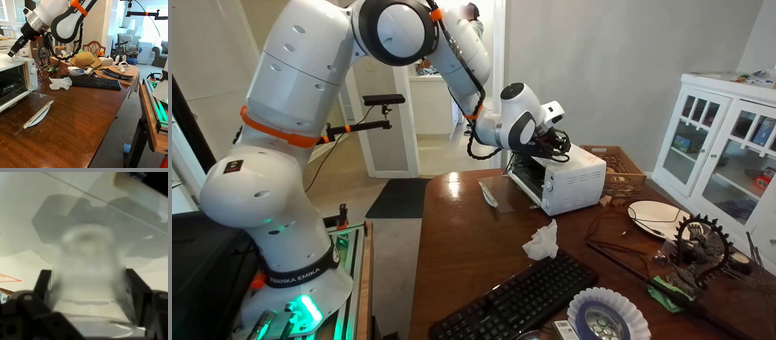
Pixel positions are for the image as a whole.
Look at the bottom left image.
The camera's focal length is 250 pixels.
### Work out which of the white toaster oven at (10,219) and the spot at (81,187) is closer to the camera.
spot at (81,187)

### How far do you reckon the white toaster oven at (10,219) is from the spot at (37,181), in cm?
4.2

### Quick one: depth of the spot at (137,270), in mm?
219

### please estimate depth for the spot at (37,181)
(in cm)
13.1

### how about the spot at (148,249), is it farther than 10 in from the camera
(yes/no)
no

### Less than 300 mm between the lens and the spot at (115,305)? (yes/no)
yes

